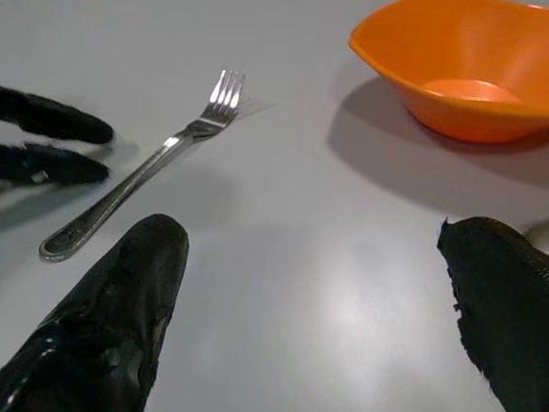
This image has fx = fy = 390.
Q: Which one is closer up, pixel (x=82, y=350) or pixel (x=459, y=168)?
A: pixel (x=82, y=350)
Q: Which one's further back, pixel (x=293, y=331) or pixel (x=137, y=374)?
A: pixel (x=293, y=331)
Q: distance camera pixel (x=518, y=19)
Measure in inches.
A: 11.8 inches
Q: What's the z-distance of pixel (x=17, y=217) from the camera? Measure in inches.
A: 9.1 inches
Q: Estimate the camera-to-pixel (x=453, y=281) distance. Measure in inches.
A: 3.7 inches
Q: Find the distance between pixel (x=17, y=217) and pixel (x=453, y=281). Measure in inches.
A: 9.3 inches
